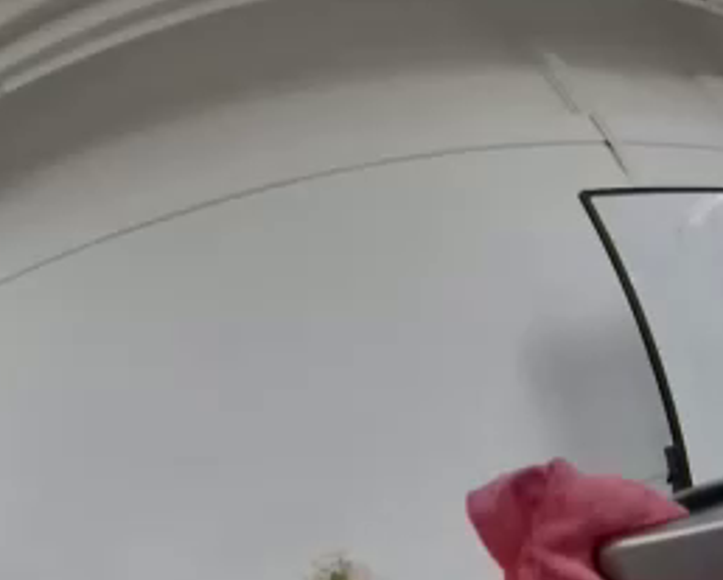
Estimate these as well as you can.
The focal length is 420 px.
Input: Do you think pixel (326, 253) or pixel (318, 116) is closer to the camera? Answer in a sentence.
Output: Depth-wise, of pixel (326, 253) and pixel (318, 116), the nearer is pixel (326, 253).
Input: Do you think pixel (26, 256) or pixel (149, 570) is closer to the camera? Answer in a sentence.
Output: Depth-wise, of pixel (26, 256) and pixel (149, 570), the nearer is pixel (149, 570).
Input: Do you think pixel (446, 270) or pixel (113, 116) is closer to the camera? Answer in a sentence.
Output: Depth-wise, of pixel (446, 270) and pixel (113, 116), the nearer is pixel (446, 270).
Input: Between pixel (446, 270) and pixel (26, 256), what's the distance? Answer in a sentence.
Output: The Euclidean distance from pixel (446, 270) to pixel (26, 256) measures 1.40 metres.
Input: Any idea how far pixel (149, 570) is from pixel (326, 253)? Answer in a sentence.
Output: The distance separating pixel (149, 570) and pixel (326, 253) is roughly 1.01 metres.
Input: For this image, determine the depth of pixel (278, 228). Answer in a sentence.
Output: The photo places pixel (278, 228) at a depth of 1.32 metres.
